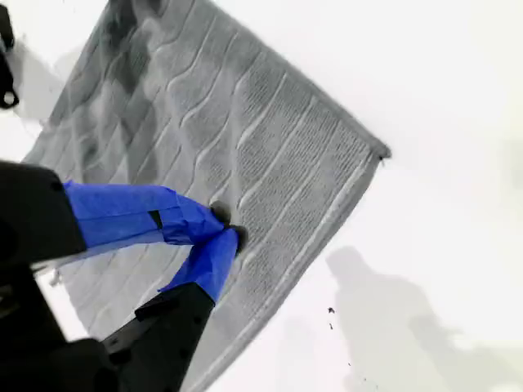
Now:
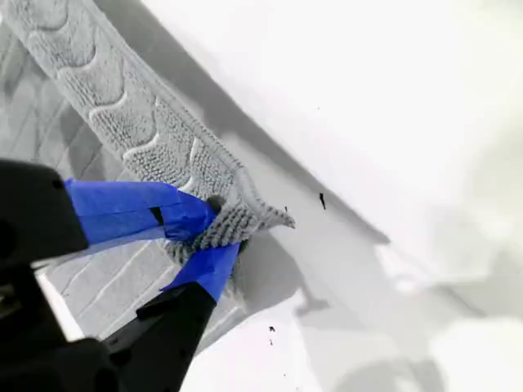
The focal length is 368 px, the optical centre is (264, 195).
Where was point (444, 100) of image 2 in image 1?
out of view
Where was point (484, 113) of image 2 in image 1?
out of view
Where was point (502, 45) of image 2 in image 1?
out of view
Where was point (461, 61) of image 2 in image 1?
out of view
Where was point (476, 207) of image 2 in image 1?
out of view
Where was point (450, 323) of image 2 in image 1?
out of view
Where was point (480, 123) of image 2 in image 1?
out of view
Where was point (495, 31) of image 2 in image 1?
out of view
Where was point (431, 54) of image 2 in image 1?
out of view
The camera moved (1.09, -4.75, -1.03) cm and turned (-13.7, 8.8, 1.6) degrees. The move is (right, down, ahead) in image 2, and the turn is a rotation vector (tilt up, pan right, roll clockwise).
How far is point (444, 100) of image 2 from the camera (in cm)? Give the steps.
Match in image 1: out of view, so can't triangulate
Estimated depth ≈ 14.3 cm
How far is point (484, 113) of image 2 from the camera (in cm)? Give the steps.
Match in image 1: out of view, so can't triangulate
Estimated depth ≈ 13.6 cm
